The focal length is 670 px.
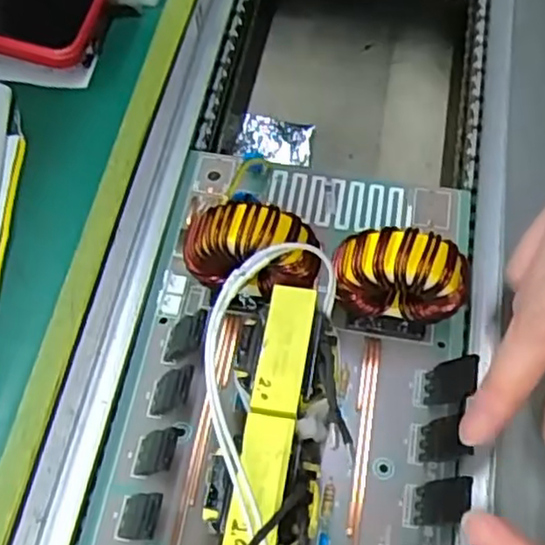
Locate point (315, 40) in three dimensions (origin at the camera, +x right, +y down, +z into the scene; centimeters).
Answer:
(3.1, -16.6, 48.6)

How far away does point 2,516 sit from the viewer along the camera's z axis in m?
0.23

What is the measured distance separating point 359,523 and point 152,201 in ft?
0.53

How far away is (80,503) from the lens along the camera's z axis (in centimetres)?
24.6

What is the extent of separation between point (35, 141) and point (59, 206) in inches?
1.44

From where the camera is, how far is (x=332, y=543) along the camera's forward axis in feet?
0.79

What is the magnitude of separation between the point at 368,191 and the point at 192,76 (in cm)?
10.6

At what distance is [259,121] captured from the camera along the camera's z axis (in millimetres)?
440

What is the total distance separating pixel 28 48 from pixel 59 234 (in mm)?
86

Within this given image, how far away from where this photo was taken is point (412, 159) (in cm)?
44.8

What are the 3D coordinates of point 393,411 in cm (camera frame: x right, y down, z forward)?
(4.8, 5.6, 26.6)

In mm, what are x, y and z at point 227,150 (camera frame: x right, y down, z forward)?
(-29, -80, 442)

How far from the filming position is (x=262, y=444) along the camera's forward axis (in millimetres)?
208

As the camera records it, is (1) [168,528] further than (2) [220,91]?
No

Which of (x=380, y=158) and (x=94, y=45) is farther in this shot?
(x=380, y=158)

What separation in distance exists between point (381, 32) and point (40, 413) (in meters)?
0.37

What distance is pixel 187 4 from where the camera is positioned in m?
0.34

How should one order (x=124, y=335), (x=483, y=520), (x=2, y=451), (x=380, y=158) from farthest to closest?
(x=380, y=158) → (x=124, y=335) → (x=2, y=451) → (x=483, y=520)

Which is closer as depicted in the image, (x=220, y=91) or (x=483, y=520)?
(x=483, y=520)

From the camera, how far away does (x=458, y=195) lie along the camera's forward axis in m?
0.31

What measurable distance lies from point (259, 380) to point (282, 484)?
0.111ft

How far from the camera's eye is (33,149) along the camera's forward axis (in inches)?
12.32

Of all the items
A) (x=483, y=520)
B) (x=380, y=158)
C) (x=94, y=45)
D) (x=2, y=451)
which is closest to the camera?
(x=483, y=520)
